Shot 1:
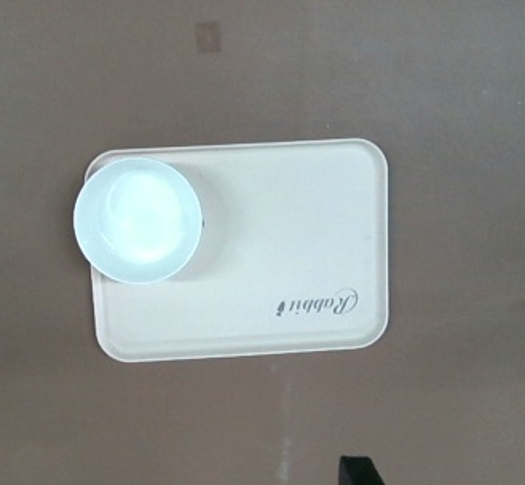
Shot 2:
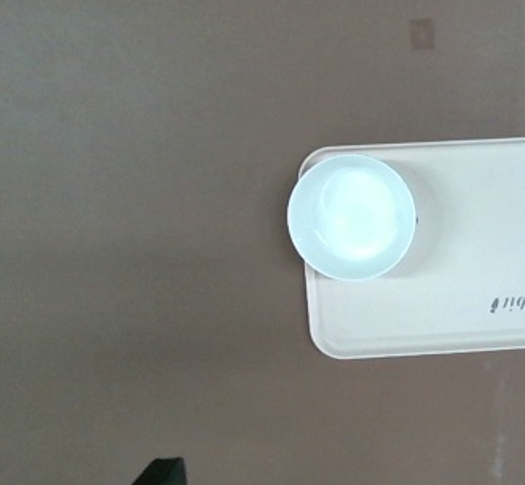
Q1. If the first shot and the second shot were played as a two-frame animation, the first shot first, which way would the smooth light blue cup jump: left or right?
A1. right

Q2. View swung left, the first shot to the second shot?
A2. yes

